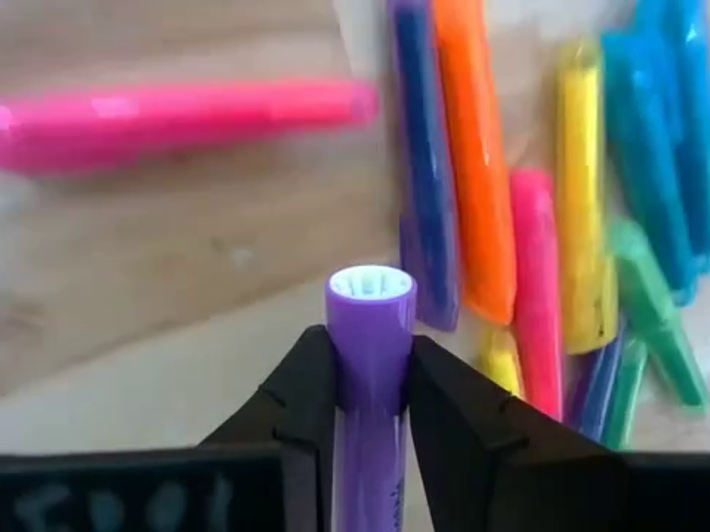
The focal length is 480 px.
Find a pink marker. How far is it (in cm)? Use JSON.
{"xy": [83, 130], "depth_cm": 9.7}
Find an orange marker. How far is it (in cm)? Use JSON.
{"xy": [487, 244], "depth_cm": 12.3}
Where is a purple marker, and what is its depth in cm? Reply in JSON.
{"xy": [369, 290], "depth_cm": 9.3}
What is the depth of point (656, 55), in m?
0.118
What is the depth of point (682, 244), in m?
0.138
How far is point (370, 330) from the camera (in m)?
0.090
